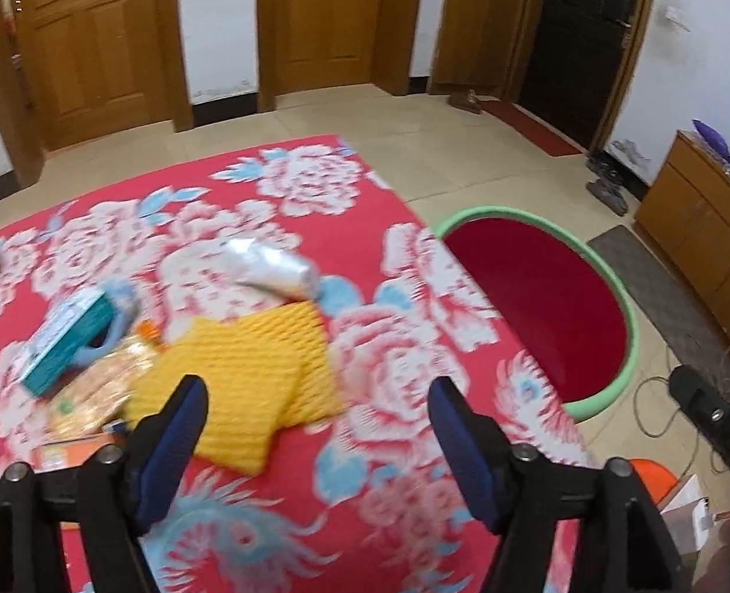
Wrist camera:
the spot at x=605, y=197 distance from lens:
1.559 m
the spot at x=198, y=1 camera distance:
1.041 m
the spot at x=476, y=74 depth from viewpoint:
2.149 m
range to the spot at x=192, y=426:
0.091 m
